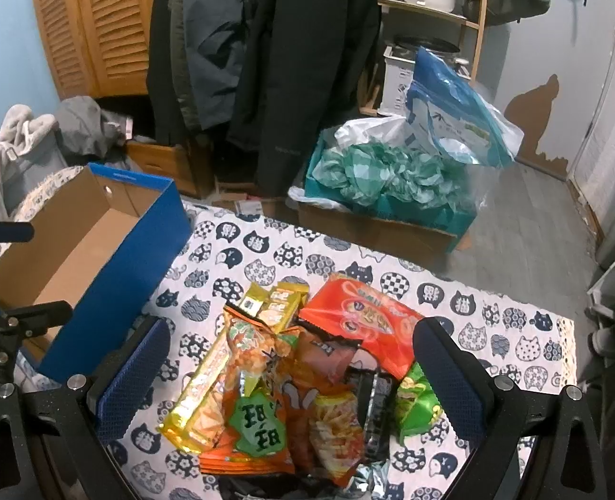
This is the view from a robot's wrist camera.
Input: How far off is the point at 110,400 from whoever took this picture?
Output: 59 millimetres
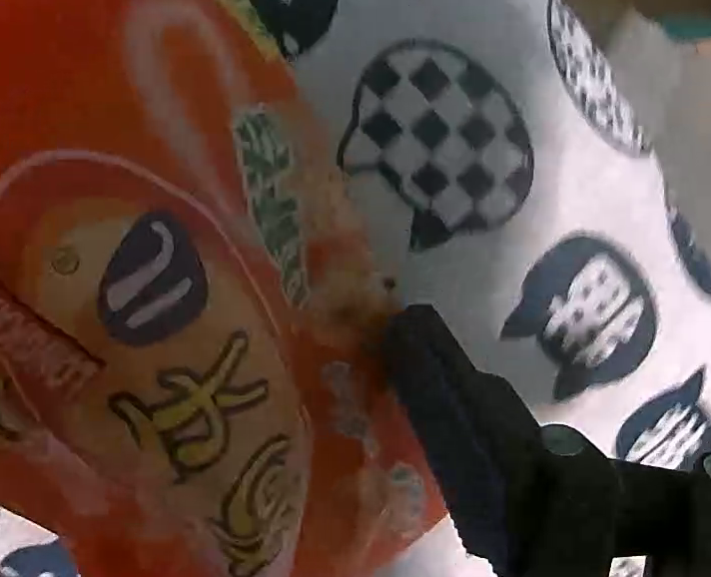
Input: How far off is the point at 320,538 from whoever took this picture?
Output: 98 millimetres
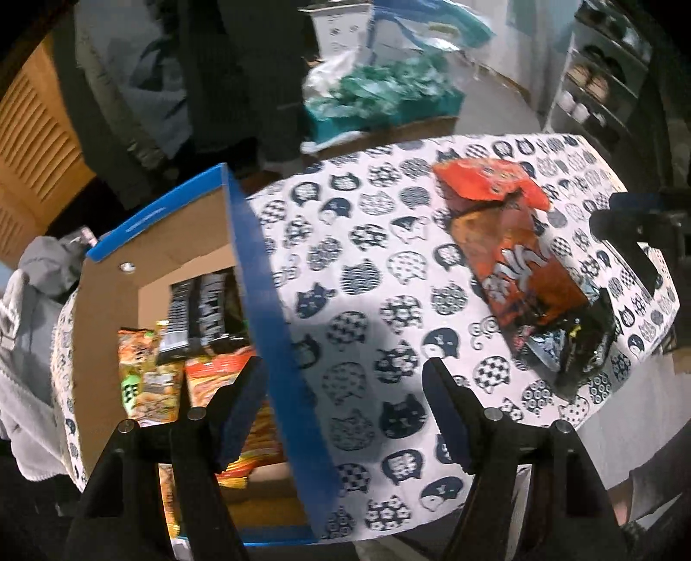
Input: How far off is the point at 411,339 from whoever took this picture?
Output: 230 millimetres
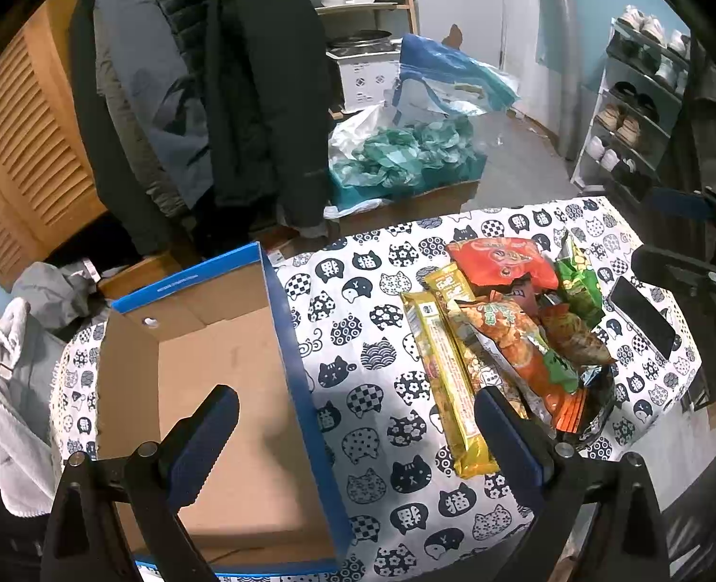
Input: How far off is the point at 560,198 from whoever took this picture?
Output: 994 millimetres
